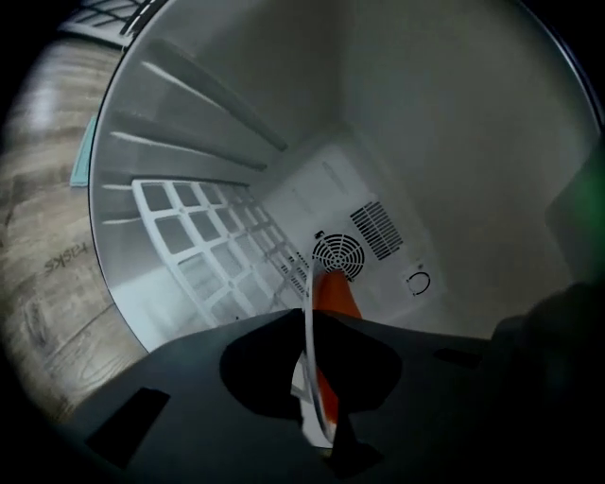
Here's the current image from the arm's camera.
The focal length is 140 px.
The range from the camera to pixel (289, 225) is 23 cm.
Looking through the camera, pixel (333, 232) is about 22 cm away.
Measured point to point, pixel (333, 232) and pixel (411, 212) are 13 cm apart.
